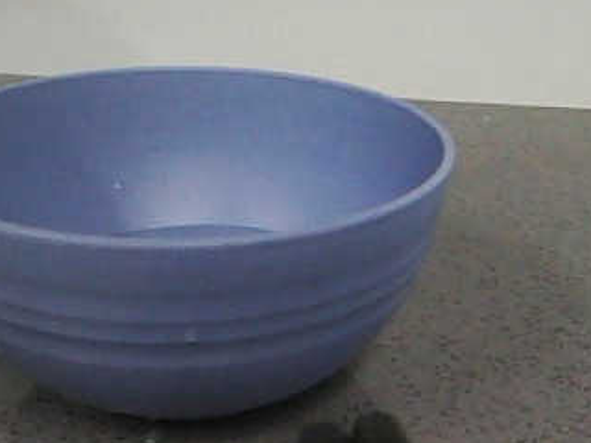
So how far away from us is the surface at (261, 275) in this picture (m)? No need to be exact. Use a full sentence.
The surface at (261, 275) lies at roughly 0.20 metres from the camera.
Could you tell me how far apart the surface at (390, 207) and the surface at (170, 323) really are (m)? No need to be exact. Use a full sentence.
The segment joining the surface at (390, 207) and the surface at (170, 323) has a length of 0.06 metres.
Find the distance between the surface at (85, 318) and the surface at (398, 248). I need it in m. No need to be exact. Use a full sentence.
Going straight from the surface at (85, 318) to the surface at (398, 248) covers 0.07 metres.
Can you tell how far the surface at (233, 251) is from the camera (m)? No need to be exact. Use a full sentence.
From where the picture was taken, the surface at (233, 251) is about 0.19 metres away.
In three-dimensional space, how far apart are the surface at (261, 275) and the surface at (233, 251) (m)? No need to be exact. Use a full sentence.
The distance of the surface at (261, 275) from the surface at (233, 251) is about 0.01 metres.
